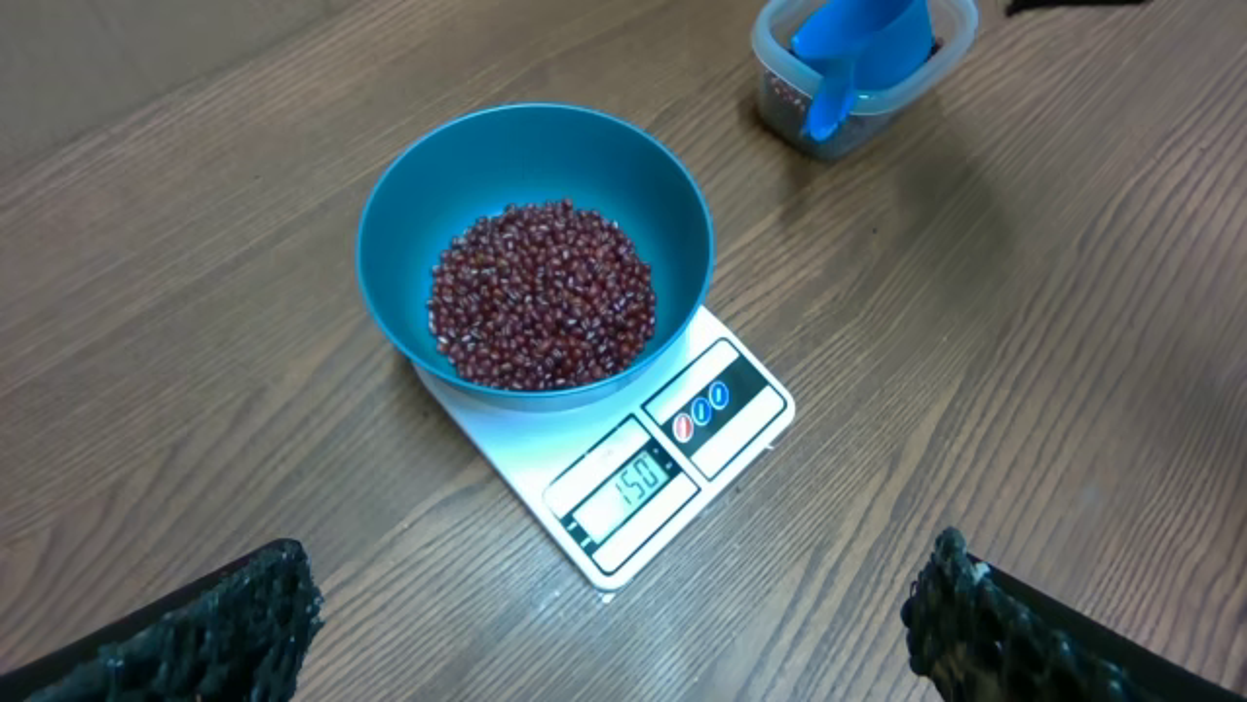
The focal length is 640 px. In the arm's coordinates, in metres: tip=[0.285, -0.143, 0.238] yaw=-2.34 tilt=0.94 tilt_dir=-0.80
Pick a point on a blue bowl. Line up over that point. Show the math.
Blue bowl: pixel (521, 155)
Where the gripper would land: (596, 651)
Gap right in the image ≈ -0.052 m
Gap up in the image ≈ 0.246 m
Image right, in the arm's axes = (cos(yaw), sin(yaw)) = (cos(-2.34), sin(-2.34)) = (-0.696, -0.718)
Image up, in the arm's axes = (-sin(yaw), cos(yaw)) = (0.718, -0.696)
Move = gap right × image right + gap up × image up = -0.052 × (-0.696, -0.718) + 0.246 × (0.718, -0.696) = (0.213, -0.134) m
New position = tip + move = (0.285, -0.143) + (0.213, -0.134) = (0.498, -0.277) m
Length of the move = √(0.213² + (-0.134)²) = 0.252 m
Already lined up (within 0.02 m)? 0.252 ≥ 0.02, so no
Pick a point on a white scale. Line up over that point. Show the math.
White scale: pixel (616, 467)
Where the gripper would land: (596, 651)
Gap right in the image ≈ 0.008 m
Gap up in the image ≈ 0.088 m
Image right, in the arm's axes = (cos(yaw), sin(yaw)) = (cos(-2.34), sin(-2.34)) = (-0.696, -0.718)
Image up, in the arm's axes = (-sin(yaw), cos(yaw)) = (0.718, -0.696)
Move = gap right × image right + gap up × image up = 0.008 × (-0.696, -0.718) + 0.088 × (0.718, -0.696) = (0.058, -0.067) m
New position = tip + move = (0.285, -0.143) + (0.058, -0.067) = (0.343, -0.210) m
Length of the move = √(0.058² + (-0.067)²) = 0.089 m
Already lined up (within 0.02 m)? 0.089 ≥ 0.02, so no
